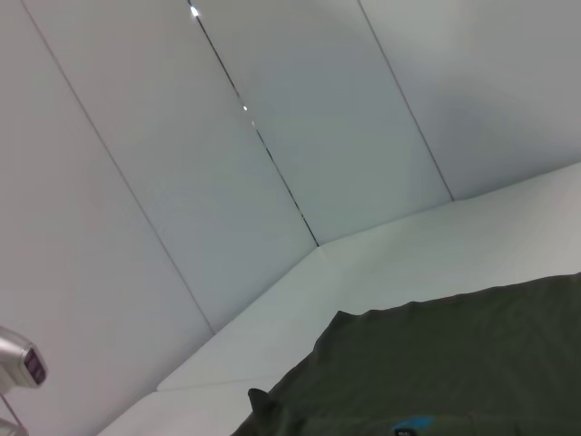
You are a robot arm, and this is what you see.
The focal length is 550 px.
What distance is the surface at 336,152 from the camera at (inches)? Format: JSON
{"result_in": 50.1}

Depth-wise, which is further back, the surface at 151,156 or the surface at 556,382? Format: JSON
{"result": "surface at 151,156"}

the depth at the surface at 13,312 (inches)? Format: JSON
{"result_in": 36.1}

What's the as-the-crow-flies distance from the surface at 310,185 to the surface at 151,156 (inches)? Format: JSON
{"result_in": 15.7}

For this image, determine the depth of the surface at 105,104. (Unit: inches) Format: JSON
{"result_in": 44.2}

